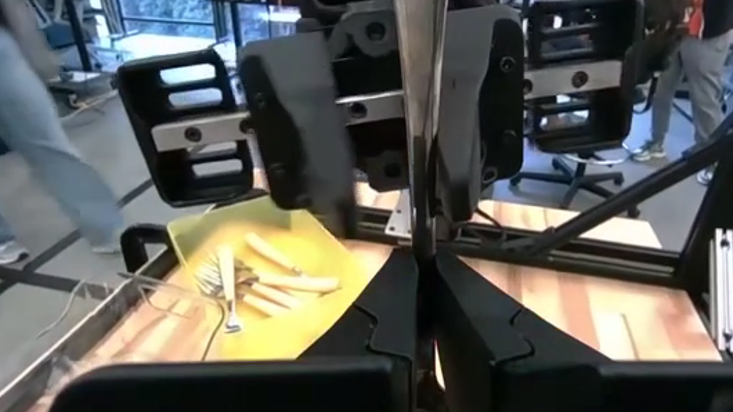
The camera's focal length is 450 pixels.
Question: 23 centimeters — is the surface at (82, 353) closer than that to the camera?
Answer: No

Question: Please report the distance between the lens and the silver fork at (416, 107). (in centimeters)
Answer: 9.9 centimeters

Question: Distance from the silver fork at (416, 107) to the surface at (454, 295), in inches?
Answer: 1.7 inches

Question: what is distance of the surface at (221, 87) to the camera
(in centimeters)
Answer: 16.9 centimeters

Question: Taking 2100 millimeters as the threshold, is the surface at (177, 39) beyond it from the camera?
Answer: Yes

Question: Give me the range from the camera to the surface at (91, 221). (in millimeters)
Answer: 2043 millimeters

